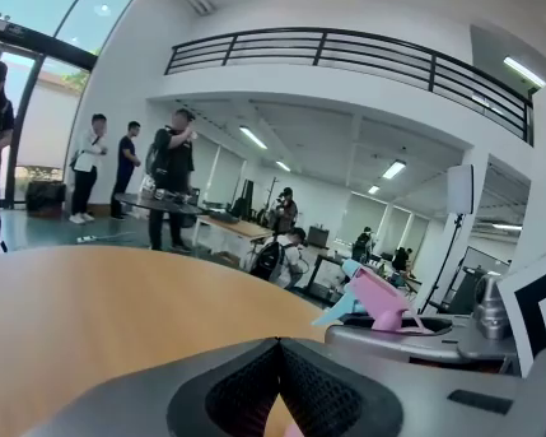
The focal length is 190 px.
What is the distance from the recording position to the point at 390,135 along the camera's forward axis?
2.588 m

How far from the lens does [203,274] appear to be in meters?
0.515

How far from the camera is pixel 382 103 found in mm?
1811

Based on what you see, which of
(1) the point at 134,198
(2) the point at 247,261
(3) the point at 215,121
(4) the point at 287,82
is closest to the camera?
(1) the point at 134,198

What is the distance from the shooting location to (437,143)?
2143 millimetres

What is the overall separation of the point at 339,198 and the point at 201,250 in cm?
407.2

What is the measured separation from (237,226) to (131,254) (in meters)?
2.502

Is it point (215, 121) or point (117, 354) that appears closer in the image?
point (117, 354)

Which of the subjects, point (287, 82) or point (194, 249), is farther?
point (194, 249)

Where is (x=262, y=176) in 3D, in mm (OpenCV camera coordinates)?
(-319, -1325, 6030)

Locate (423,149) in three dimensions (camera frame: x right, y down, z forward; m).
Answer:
(2.290, -1.129, 2.481)

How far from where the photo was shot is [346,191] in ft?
17.532

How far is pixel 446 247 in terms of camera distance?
164.7 centimetres

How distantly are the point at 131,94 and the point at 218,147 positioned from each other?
9.147ft

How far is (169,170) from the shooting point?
6.299 feet

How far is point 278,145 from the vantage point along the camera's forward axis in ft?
16.039

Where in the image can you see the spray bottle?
(381, 296)

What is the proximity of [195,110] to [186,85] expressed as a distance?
1.452 m
